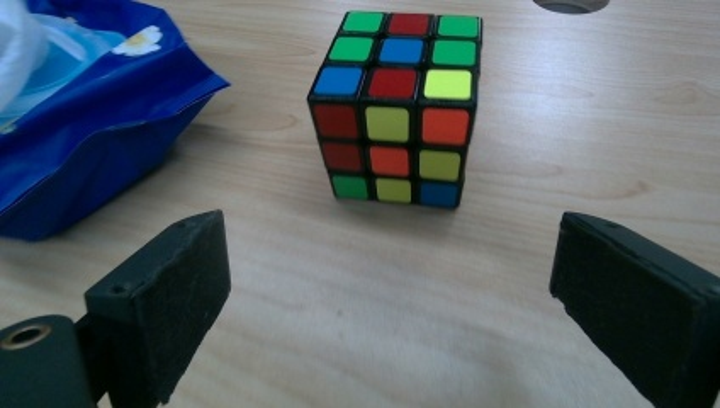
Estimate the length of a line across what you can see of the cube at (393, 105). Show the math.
Real size ≈ 5.6 cm
Endpoints: (307, 97), (475, 113)
Apparent size = √((475 − 307)² + (113 − 97)²) = 169 px
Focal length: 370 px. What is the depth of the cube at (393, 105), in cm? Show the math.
Depth = focal length × real size ÷ apparent size = 370 × 5.6 ÷ 169 = 12.3 cm
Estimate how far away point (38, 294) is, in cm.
15.6
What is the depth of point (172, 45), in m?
0.175
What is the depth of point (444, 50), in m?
0.133
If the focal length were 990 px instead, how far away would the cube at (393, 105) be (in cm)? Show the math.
Depth = focal length × real size ÷ apparent size = 990 × 5.6 ÷ 169 = 32.8 cm
